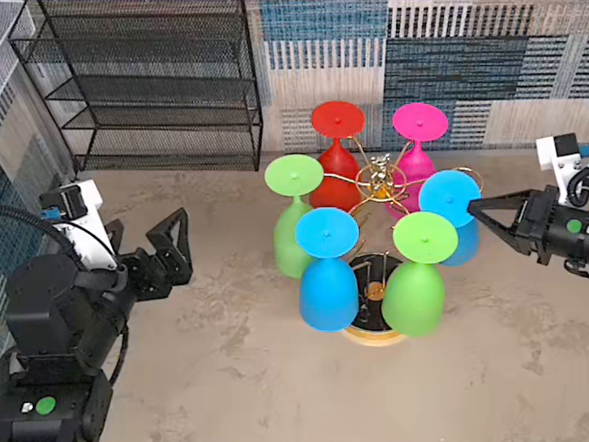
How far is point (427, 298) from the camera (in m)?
0.77
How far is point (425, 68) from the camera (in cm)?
112.0
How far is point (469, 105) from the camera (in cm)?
118.3
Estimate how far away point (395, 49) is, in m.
1.09
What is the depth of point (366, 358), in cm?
96.2
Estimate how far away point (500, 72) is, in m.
1.13
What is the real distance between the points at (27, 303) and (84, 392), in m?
0.09
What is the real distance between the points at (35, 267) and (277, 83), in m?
0.70
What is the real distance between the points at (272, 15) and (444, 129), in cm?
38.9
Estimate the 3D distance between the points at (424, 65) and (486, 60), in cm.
11.1
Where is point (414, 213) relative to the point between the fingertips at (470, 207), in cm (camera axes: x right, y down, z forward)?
-6.8, 0.8, -0.1
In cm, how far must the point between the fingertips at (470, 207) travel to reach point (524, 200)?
6.9
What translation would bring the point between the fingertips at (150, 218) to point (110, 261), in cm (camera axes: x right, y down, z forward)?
-1.1, 4.3, -9.2
